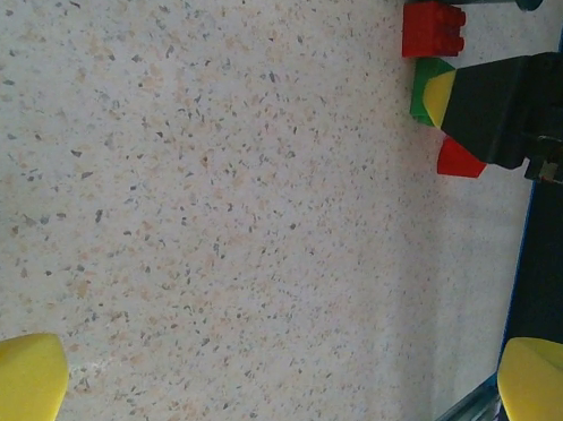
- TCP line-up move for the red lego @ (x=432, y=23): Right: 9cm, up: 5cm.
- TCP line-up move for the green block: Right: 10cm, up: 2cm.
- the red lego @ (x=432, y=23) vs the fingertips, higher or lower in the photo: Higher.
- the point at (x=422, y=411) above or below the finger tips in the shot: Below.
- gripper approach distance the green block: 24cm.
